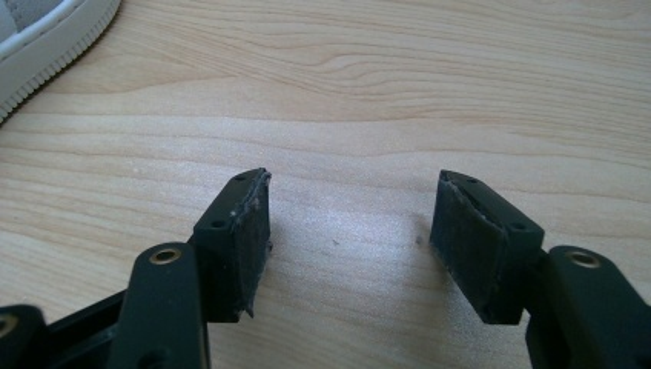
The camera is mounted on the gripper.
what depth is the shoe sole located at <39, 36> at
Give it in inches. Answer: 5.1 in
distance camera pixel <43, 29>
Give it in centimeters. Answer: 12.9 cm
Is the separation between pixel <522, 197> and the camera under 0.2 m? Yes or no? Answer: yes
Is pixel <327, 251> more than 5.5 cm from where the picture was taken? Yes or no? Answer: yes
